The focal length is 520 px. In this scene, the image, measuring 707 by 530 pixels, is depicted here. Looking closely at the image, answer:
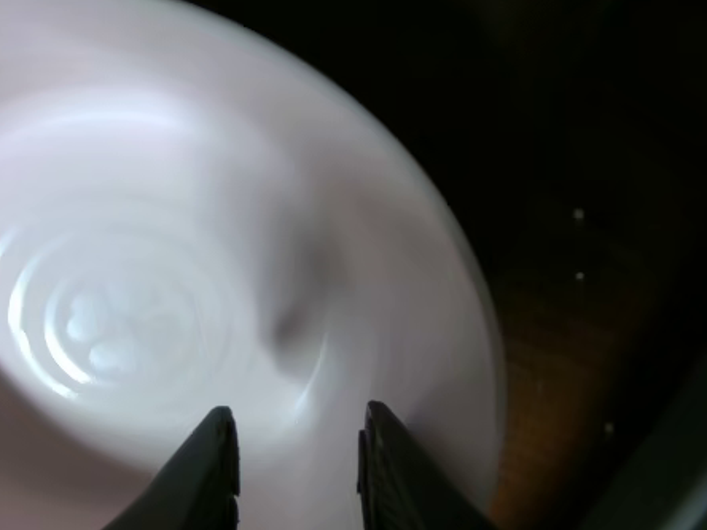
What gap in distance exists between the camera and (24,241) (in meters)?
0.112

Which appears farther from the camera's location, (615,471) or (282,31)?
(615,471)

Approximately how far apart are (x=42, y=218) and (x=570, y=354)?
125 mm

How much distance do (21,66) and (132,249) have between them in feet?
0.146

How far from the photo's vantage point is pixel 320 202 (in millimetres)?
113

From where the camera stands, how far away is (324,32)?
0.102 meters

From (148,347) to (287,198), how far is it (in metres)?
0.049

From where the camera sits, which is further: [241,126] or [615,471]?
[615,471]

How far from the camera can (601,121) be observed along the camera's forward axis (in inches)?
4.39

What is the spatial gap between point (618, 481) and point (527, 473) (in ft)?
0.071

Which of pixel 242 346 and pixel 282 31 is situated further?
pixel 242 346

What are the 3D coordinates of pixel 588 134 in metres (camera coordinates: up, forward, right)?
(0.027, 0.112, 0.048)

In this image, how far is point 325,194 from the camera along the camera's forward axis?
11.2 cm

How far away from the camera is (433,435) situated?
12.7 centimetres

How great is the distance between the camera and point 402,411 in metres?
0.125

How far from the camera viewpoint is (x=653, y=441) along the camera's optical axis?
0.431 ft

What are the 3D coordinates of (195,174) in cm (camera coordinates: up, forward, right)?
(2.0, 11.0, -3.5)
